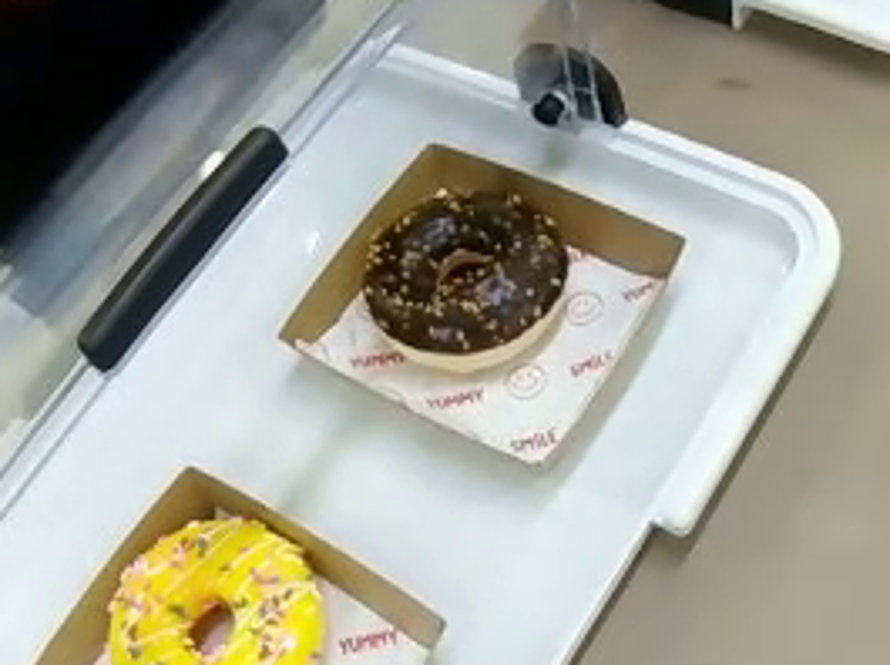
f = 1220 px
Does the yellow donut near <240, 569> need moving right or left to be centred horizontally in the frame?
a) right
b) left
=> a) right
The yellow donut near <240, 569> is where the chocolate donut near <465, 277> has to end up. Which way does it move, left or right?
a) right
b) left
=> b) left
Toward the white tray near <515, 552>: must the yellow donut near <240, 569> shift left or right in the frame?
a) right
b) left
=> a) right
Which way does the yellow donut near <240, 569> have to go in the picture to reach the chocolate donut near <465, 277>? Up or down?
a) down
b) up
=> b) up
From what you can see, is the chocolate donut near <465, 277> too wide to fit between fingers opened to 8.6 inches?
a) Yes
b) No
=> b) No
